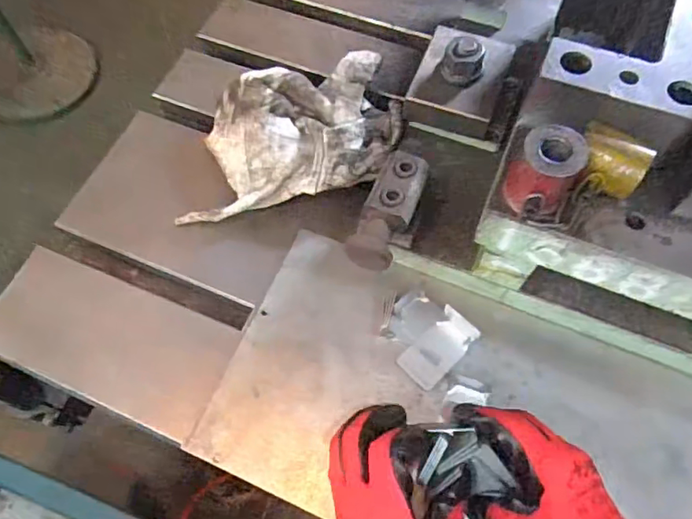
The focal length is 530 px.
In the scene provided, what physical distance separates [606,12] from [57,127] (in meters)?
1.75

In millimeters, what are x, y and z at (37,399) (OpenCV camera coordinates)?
(-298, 135, 510)

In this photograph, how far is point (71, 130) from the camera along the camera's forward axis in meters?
1.76

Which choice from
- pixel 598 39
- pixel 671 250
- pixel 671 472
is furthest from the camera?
pixel 598 39

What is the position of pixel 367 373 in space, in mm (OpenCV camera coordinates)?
(18, 95, 445)

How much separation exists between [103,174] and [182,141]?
0.09 meters

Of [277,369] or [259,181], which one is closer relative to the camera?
[277,369]

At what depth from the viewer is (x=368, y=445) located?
1.187 ft

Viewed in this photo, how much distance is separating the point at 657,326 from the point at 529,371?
103 millimetres

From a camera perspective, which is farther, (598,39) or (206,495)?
(206,495)

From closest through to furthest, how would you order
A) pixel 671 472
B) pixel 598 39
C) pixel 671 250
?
pixel 671 250 → pixel 671 472 → pixel 598 39

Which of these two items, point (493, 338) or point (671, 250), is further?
point (493, 338)

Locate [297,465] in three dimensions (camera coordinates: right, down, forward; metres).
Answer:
(-0.038, 0.162, 0.421)

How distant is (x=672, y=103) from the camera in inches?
13.55

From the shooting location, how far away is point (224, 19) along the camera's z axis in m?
0.61

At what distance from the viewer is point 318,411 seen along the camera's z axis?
1.429ft

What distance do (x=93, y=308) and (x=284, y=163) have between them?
21.8cm

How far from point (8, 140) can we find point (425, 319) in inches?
66.78

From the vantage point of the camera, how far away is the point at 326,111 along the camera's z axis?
0.50 metres

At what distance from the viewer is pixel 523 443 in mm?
354

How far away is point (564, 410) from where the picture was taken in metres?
0.43

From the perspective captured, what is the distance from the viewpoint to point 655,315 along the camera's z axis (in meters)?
0.42

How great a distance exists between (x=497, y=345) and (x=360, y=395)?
123 millimetres
